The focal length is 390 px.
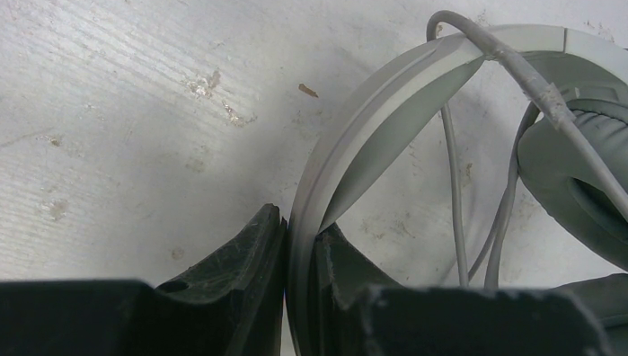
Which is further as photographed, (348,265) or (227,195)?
(227,195)

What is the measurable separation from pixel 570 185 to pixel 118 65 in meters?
0.21

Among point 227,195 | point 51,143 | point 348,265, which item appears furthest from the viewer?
point 227,195

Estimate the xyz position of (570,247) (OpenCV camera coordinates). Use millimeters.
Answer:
(210, 57, 316)

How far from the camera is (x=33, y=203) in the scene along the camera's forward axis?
0.568 ft

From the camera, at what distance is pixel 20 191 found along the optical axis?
171 millimetres

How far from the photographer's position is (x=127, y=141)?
0.18m

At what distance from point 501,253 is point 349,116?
22.1 cm

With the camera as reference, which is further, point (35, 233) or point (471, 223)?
point (471, 223)

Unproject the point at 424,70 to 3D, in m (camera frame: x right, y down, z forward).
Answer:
(0.034, -0.033, 0.117)

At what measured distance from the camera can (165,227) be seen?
196mm

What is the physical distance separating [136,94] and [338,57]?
0.352ft

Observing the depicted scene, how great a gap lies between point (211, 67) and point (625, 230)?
0.20m

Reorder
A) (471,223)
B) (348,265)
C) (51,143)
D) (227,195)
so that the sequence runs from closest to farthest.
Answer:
(348,265) < (51,143) < (227,195) < (471,223)

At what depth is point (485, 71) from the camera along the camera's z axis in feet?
0.84

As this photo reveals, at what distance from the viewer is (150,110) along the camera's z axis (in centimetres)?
18.5

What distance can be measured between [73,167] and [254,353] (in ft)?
0.47

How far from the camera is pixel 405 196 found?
0.813 ft

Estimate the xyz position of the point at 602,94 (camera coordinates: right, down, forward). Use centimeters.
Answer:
(10.5, -3.0, 13.9)

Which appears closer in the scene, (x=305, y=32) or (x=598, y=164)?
(x=598, y=164)

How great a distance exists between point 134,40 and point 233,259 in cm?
13.6

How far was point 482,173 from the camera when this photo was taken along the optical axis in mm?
269

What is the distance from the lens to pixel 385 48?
22.6cm
